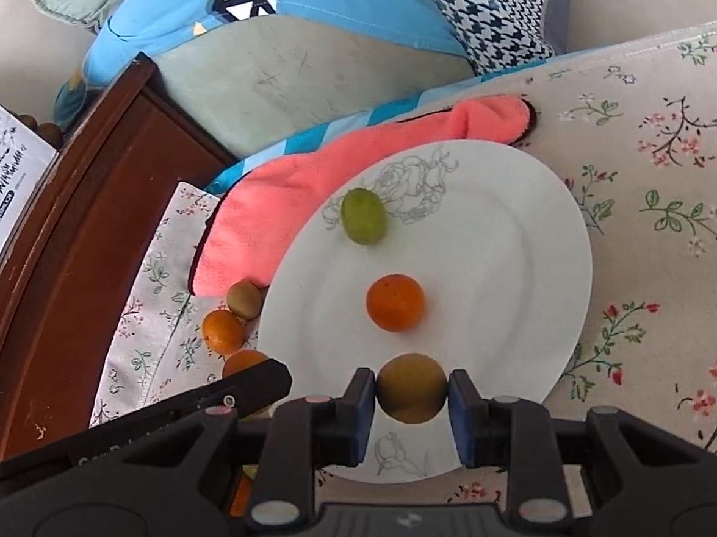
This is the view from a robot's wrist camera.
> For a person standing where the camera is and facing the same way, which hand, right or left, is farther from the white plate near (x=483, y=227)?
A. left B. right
A
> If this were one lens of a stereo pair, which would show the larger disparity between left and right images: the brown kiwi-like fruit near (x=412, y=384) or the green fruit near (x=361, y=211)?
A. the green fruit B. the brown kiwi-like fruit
B
